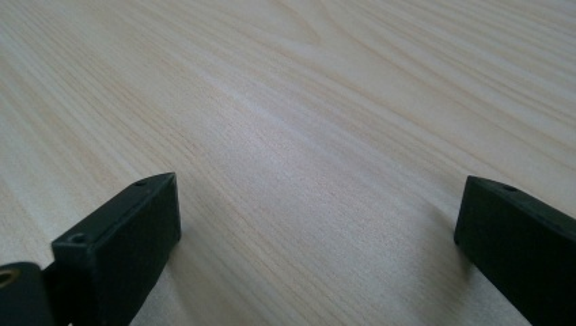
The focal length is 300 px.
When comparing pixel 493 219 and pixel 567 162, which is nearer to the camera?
pixel 493 219

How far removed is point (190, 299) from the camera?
8.9 centimetres

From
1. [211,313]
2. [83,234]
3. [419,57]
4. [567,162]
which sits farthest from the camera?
[419,57]

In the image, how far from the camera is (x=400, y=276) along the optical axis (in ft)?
0.299

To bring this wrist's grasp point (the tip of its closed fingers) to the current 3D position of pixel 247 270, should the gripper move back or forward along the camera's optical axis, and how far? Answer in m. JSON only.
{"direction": "back", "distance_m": 0.019}

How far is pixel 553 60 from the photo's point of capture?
132 millimetres

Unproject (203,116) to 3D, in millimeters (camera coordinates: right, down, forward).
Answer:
(-35, -19, 121)

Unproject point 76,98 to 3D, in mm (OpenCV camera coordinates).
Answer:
(-91, -28, 127)

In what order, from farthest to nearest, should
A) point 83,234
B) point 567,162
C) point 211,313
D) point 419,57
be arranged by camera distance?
point 419,57 → point 567,162 → point 211,313 → point 83,234

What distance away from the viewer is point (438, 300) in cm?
8.8

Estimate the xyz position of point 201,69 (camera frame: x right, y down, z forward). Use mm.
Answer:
(-39, -42, 133)

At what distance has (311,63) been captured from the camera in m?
0.134

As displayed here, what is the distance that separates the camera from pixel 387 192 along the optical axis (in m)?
0.104

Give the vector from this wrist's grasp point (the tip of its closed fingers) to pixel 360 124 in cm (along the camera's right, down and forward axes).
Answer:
(2.0, -2.2, 0.6)

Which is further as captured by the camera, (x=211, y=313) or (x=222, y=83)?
(x=222, y=83)

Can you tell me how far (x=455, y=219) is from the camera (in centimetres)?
9.9

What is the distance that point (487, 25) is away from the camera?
0.472 ft

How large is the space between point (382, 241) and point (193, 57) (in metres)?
0.113

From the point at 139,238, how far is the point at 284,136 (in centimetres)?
6.6

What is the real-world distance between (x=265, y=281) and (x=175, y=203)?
3.7cm

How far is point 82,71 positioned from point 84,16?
1.56 inches

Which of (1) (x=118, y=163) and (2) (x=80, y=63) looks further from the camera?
(2) (x=80, y=63)

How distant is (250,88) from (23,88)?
3.96 inches

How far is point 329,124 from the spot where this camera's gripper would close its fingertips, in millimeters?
24

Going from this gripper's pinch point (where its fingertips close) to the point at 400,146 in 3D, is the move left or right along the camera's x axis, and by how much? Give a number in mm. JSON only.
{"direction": "right", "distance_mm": 34}

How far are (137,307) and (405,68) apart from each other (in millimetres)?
132

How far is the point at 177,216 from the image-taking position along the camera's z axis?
0.277ft
